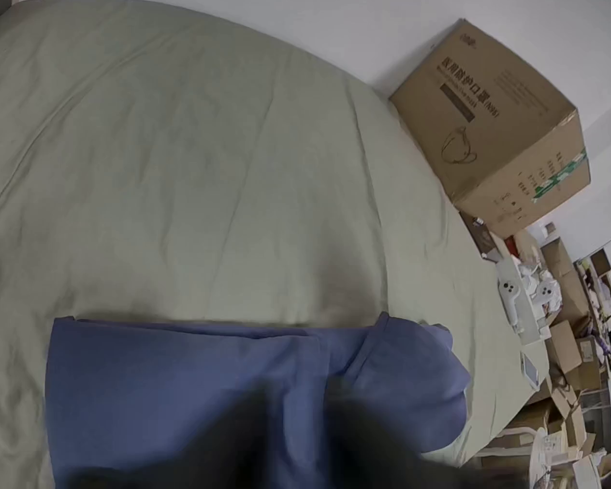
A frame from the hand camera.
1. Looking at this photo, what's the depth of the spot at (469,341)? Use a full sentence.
The camera sees the spot at (469,341) at a depth of 43.6 centimetres.
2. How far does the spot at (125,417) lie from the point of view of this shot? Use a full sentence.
The spot at (125,417) appears at a camera distance of 12.2 centimetres.
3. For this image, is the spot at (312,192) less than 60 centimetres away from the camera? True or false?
true
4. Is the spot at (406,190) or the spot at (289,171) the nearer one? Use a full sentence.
Of the spot at (406,190) and the spot at (289,171), the camera is closer to the spot at (289,171).
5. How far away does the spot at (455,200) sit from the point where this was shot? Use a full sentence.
As far as I can tell, the spot at (455,200) is 76.2 centimetres from the camera.
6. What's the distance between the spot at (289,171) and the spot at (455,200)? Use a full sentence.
The straight-line distance between the spot at (289,171) and the spot at (455,200) is 60.8 centimetres.
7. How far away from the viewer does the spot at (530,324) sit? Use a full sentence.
Measured from the camera, the spot at (530,324) is 61.3 centimetres away.
